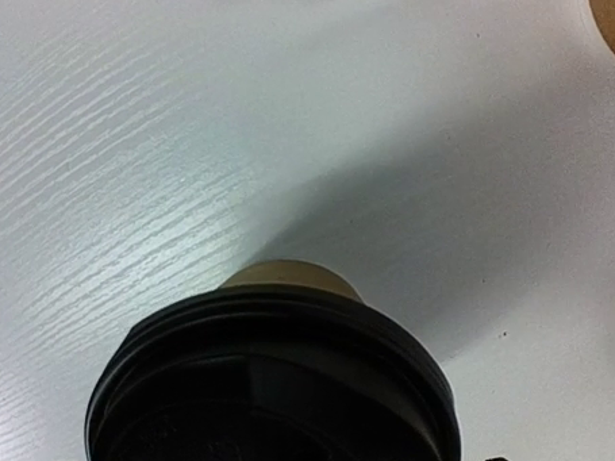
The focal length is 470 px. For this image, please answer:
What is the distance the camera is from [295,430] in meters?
0.079

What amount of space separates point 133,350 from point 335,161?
10.7cm

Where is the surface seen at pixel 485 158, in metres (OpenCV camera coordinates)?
(0.069, -0.028, 0.169)

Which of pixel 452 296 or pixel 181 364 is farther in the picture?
pixel 452 296

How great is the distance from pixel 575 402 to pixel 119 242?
0.220 m

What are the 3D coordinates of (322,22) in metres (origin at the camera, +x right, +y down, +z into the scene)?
(0.006, -0.077, 0.161)

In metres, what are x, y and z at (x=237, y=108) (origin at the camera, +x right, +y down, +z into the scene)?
(-0.026, -0.045, 0.167)

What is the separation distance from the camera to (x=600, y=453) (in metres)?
0.195

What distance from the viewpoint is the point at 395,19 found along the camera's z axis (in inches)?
6.32

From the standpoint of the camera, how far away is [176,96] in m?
0.166

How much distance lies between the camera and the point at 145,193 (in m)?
0.173

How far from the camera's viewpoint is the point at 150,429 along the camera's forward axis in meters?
0.081

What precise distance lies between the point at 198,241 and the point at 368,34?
10.2 centimetres

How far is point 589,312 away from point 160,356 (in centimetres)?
18.3

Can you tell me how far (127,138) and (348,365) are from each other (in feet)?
0.426

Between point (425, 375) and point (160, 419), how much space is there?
0.054 metres

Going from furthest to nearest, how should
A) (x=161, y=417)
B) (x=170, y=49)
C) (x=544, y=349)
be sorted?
(x=544, y=349)
(x=170, y=49)
(x=161, y=417)

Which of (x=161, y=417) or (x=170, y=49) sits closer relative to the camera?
(x=161, y=417)

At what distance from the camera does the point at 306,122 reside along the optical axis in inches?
6.61

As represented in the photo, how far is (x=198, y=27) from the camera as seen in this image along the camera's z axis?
0.161 metres

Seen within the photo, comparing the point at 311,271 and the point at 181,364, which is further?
the point at 311,271

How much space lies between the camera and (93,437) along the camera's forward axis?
0.284 feet

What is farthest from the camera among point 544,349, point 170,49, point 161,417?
point 544,349
